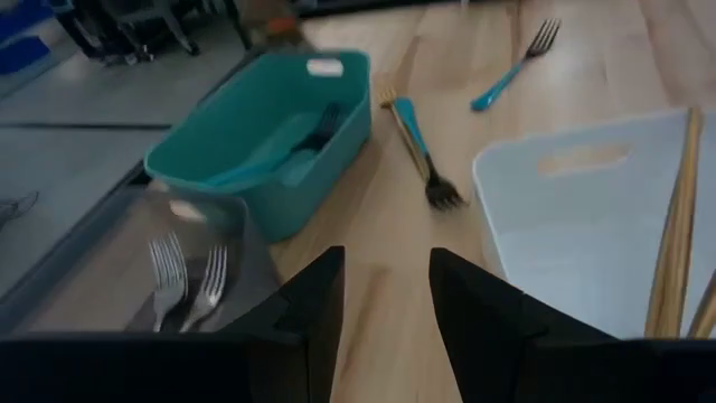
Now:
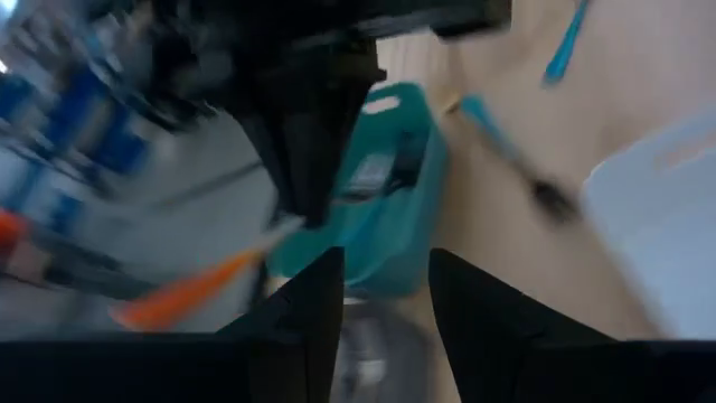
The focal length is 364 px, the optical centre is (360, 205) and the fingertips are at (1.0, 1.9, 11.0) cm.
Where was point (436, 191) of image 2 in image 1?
[344, 158]
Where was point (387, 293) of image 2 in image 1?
[261, 228]
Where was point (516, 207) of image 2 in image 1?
[412, 199]
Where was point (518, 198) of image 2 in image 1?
[416, 192]
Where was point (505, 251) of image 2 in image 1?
[388, 228]
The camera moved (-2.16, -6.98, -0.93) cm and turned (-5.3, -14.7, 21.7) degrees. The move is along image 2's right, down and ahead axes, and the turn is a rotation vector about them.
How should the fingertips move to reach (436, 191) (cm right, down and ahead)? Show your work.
Same point in image 1: (344, 158)
Lens distortion: small
With the camera's turn undone = (344, 158) rotated by (5.3, 14.7, -21.7) degrees = (413, 115)
Disparity in y = 115 - 191 = -76 px
Pixels from centre = 115 - 205 = -90 px
Depth = (focal length × move down - pixels from centre × move ahead) / disparity = (364 × (-6.98) - (-90) × (-0.93)) / (-76) = (-2540.72 - 83.7) / (-76) = -2624.42 / (-76) = 34.5 cm
Right of the camera ≈ 7.3 cm
Down from the camera ≈ -1.2 cm
Offset = (right, down, depth) - fingertips = (7.3, -1.2, 34.5) - (1.0, 1.9, 11.0) = (6.3, -3.1, 23.5) cm
If I closed now, would that point be between the fingertips? no
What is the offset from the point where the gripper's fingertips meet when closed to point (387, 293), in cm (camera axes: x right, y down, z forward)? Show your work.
Same point in image 1: (261, 228)
Lens distortion: small
With the camera's turn undone = (261, 228) rotated by (5.3, 14.7, -21.7) degrees = (363, 211)
Disparity in y = 211 - 293 = -82 px
Pixels from centre = 211 - 205 = 6 px
Depth = (focal length × move down - pixels from centre × move ahead) / disparity = (364 × (-6.98) - 6 × (-0.93)) / (-82) = (-2540.72 - (-5.58)) / (-82) = -2535.14 / (-82) = 30.9 cm
Right of the camera = (x - centre x) × depth / focal length = (387 - 360) × 30.9 / 364 = 2.3 cm
Down from the camera = (y - centre y) × depth / focal length = (293 - 205) × 30.9 / 364 = 7.5 cm
Offset = (right, down, depth) - fingertips = (2.3, 7.5, 30.9) - (1.0, 1.9, 11.0) = (1.3, 5.6, 19.9) cm
If I closed now, would that point be between the fingertips? no
